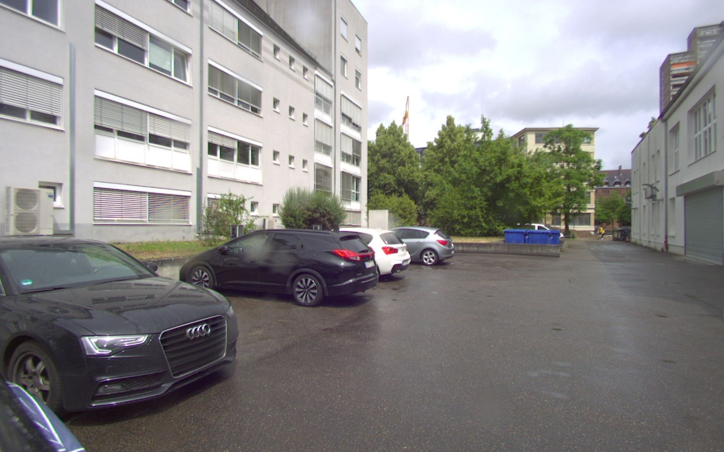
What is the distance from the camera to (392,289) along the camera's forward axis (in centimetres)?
1010

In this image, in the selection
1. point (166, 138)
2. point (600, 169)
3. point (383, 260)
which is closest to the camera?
point (383, 260)

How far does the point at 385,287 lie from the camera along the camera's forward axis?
10.2 meters

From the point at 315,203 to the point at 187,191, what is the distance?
5.64 metres

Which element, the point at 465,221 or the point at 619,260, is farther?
the point at 465,221

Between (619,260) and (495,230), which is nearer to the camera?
(619,260)

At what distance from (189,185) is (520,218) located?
21882 millimetres

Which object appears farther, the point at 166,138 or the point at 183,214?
the point at 183,214

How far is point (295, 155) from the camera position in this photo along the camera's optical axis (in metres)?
25.1

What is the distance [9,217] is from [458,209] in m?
24.2

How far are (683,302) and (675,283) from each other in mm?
3254

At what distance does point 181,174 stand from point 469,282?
1268 cm

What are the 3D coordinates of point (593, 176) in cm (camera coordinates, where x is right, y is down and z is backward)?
(3039, -638, -5196)

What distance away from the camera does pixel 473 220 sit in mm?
28083

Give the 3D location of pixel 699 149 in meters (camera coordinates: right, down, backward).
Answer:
(16.89, -3.72, -19.87)

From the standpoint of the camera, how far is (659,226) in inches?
1096

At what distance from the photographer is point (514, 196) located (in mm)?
27490

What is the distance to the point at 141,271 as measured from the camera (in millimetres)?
4629

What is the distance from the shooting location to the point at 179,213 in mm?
16675

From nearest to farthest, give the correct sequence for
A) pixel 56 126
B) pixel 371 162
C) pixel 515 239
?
pixel 56 126, pixel 515 239, pixel 371 162

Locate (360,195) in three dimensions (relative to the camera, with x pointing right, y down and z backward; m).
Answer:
(-0.14, -2.66, -35.61)

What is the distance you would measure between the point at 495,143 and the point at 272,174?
16656 mm

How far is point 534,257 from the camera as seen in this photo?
1842 cm
